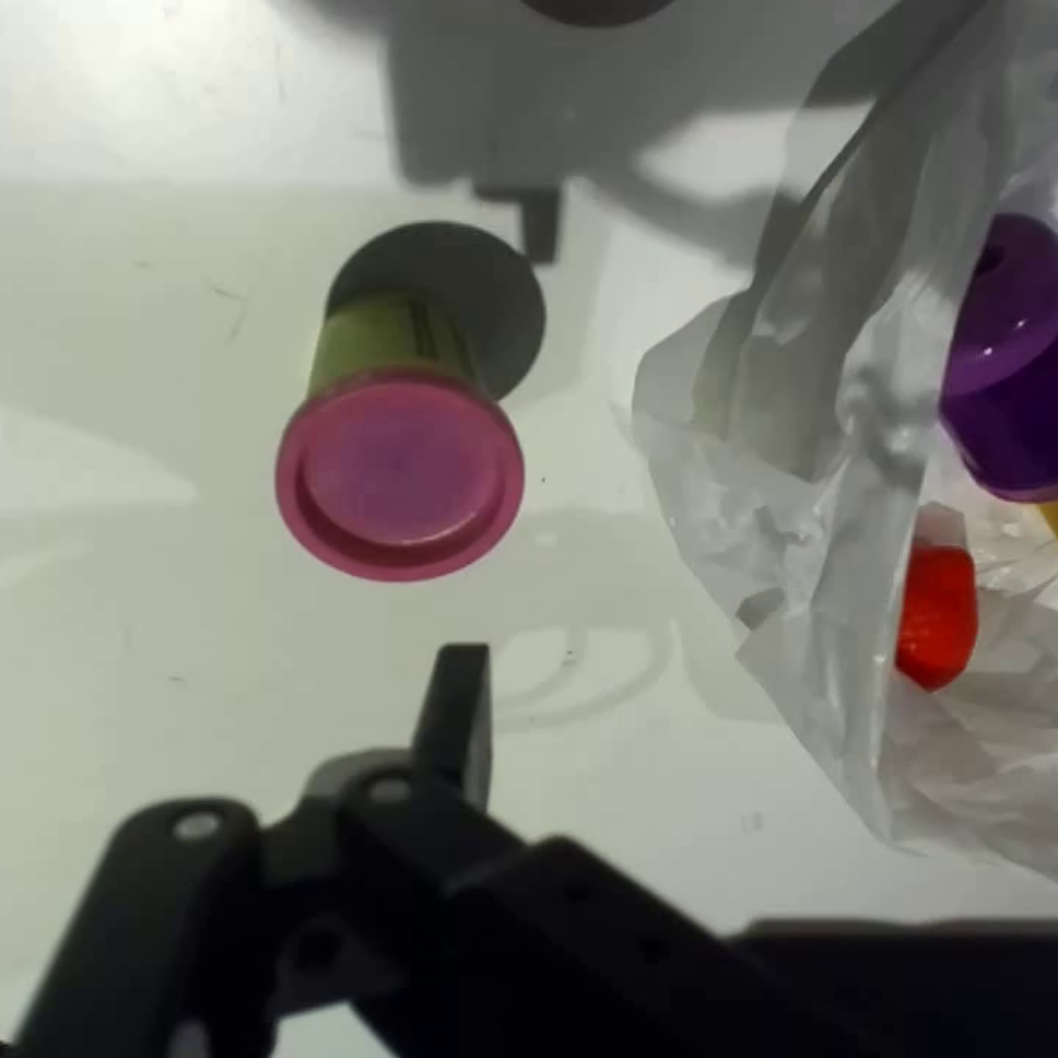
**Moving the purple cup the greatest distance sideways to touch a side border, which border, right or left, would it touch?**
left

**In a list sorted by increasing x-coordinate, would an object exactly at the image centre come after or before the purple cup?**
before

